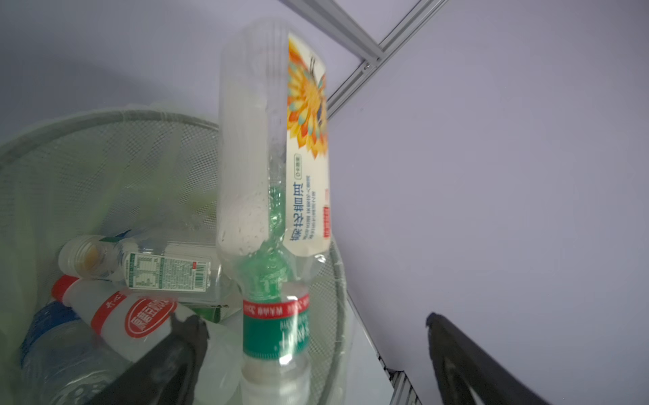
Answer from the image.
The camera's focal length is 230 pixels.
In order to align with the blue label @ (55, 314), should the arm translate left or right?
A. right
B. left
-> B
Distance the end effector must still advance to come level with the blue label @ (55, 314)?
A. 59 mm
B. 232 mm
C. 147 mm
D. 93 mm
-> D
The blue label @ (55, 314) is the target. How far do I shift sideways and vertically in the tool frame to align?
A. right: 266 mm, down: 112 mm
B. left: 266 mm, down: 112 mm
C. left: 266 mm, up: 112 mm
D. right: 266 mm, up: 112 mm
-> B
